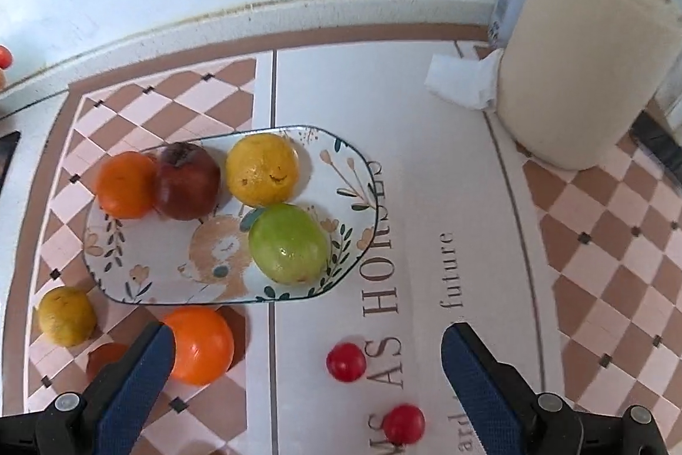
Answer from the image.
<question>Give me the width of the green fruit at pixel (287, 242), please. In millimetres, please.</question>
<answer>61</answer>
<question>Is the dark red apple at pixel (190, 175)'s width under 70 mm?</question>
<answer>Yes</answer>
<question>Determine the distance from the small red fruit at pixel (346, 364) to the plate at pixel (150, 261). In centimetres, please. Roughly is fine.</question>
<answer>20</answer>
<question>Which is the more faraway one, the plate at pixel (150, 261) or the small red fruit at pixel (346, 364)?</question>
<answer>plate</answer>
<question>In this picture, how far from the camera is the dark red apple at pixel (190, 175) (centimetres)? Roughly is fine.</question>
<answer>28</answer>
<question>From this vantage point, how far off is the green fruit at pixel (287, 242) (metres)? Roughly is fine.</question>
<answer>0.25</answer>
